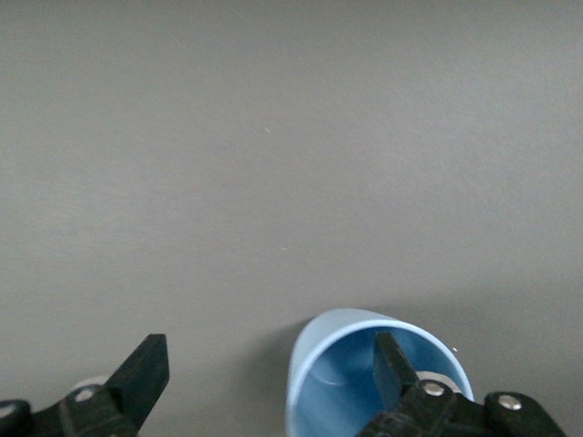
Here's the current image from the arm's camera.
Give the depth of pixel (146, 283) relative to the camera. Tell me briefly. Roughly 246 mm from the viewpoint.
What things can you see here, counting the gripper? A light blue cup and two black gripper fingers on a grey surface
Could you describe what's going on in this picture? A robot's gripper is held over a plain grey surface, with its two black fingers showing at the bottom of the view. The right finger reaches into the mouth of a light blue cup, while the left finger is outside it. The rest of the surface is bare apart from a few tiny specks.
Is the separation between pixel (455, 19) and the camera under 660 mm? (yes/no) Yes.
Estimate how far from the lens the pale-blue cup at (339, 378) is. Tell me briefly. Around 246 mm.
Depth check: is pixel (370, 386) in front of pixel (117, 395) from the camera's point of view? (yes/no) No.
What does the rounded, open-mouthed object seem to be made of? Smooth plastic, by the look of it
